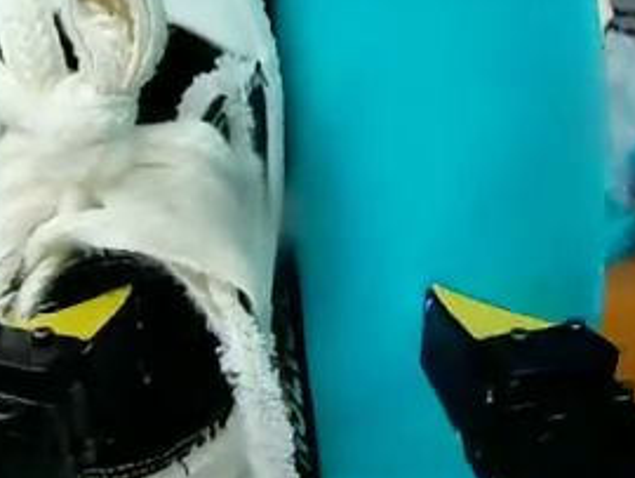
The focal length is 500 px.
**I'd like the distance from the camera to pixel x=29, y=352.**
3 inches.

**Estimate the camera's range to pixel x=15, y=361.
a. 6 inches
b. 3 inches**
b.

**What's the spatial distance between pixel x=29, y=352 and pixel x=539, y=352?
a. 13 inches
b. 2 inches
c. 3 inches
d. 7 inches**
c.

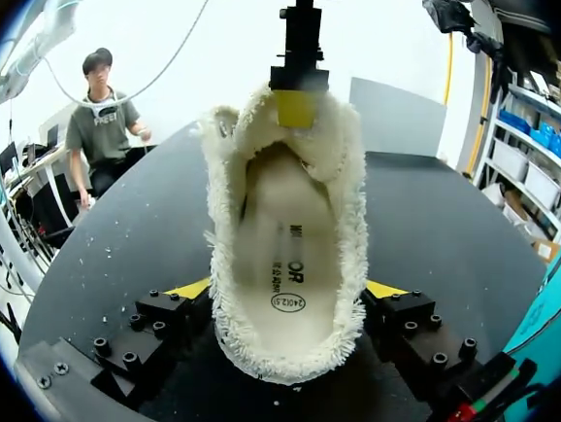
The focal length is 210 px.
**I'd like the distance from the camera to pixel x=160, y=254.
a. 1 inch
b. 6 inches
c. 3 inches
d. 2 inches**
b.

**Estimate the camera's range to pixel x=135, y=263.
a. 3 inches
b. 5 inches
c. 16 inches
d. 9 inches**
b.

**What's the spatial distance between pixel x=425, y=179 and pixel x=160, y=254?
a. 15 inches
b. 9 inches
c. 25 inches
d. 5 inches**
a.

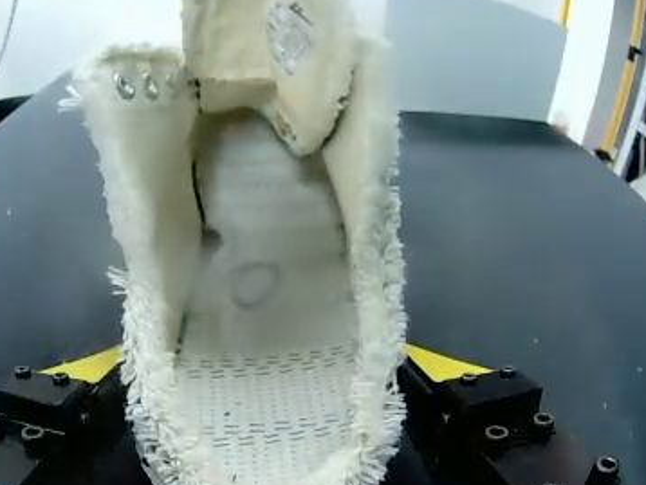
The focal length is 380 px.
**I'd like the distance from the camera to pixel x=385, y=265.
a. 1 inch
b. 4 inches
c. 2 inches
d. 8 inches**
b.

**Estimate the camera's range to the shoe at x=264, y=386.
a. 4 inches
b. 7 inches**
a.

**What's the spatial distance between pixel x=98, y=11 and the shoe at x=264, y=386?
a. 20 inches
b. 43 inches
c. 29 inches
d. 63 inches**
d.

